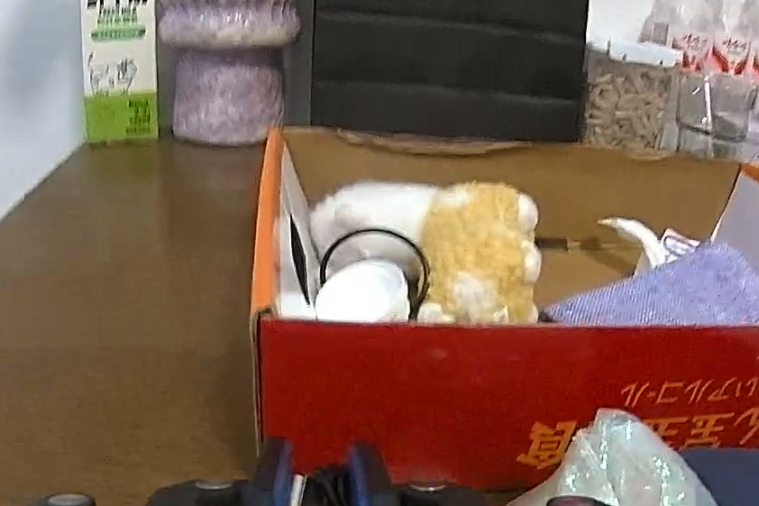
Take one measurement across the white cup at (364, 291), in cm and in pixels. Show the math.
Real span ≈ 4.0 cm
Edges: (318, 291), (407, 291)
Apparent span = 407 − 318 = 89 px
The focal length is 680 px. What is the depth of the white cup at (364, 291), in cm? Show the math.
Distance = focal length × real span ÷ apparent span = 680 × 4.0 ÷ 89 = 30.6 cm
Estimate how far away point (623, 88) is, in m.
0.60
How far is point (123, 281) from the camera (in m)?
0.37
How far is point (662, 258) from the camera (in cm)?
36.5
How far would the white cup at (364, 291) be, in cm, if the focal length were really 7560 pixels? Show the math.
Distance = focal length × real span ÷ apparent span = 7560 × 4.0 ÷ 89 = 339.8 cm
